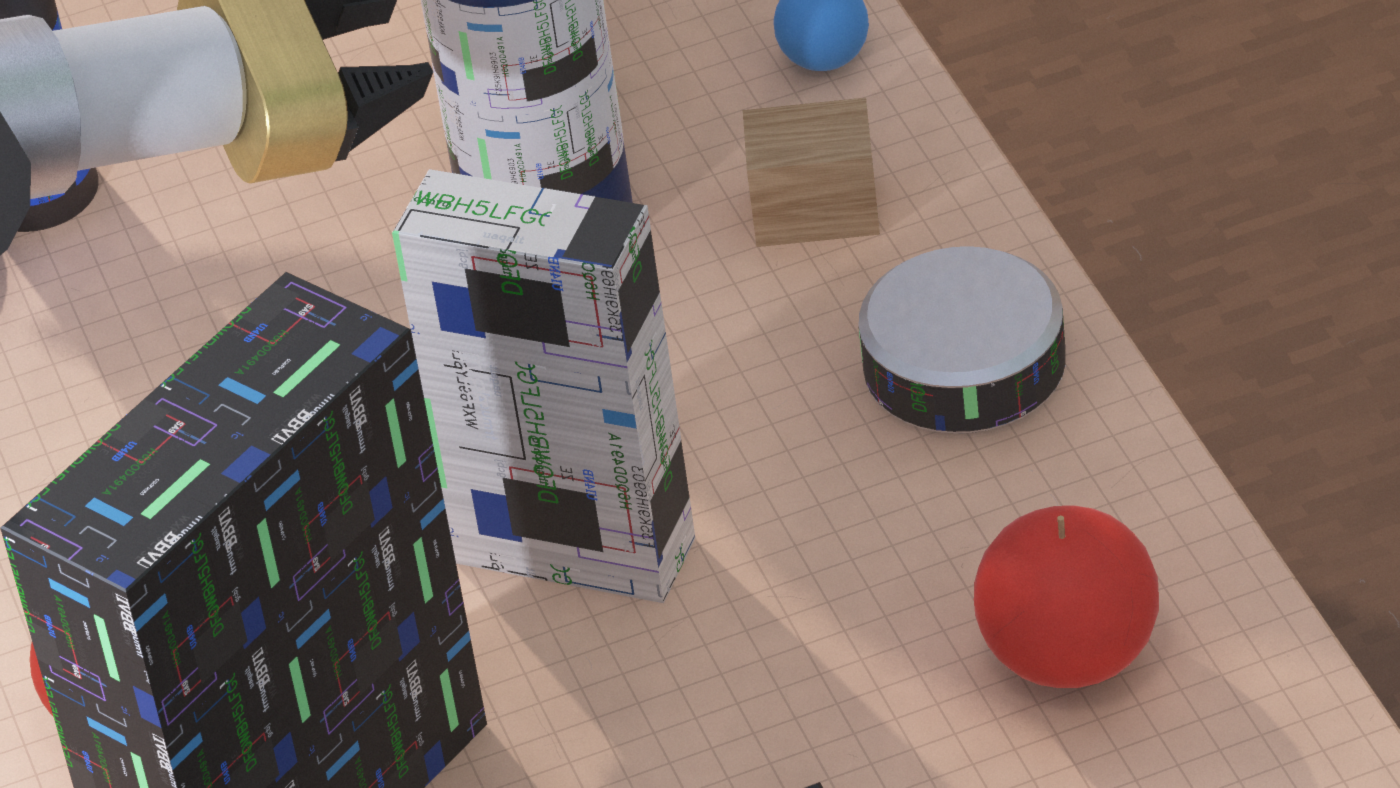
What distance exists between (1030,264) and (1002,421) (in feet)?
0.238

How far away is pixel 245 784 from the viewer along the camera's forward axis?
181.8 cm

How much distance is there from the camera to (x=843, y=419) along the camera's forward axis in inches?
80.70

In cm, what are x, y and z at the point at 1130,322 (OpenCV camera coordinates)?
(26.7, -4.4, 304.3)

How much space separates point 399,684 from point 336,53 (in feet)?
1.534

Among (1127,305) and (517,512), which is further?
(1127,305)

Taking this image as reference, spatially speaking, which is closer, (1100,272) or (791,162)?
(791,162)

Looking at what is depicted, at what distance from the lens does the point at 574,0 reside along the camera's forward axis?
2046 mm

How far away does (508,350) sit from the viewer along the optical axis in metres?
1.909

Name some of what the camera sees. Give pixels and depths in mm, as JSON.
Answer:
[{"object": "block", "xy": [810, 172], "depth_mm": 2105}, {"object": "can", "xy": [962, 339], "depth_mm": 2026}]

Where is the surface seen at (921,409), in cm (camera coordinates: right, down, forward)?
(9.1, 0.6, 202.7)

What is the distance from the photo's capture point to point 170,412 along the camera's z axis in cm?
177.6

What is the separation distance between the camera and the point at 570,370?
1.905 meters

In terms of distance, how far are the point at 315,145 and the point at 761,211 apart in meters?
0.250

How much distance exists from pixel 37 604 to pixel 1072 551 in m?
0.402

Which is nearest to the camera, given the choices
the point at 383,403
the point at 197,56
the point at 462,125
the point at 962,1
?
the point at 383,403

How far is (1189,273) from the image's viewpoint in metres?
3.070

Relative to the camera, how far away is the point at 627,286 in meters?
1.876
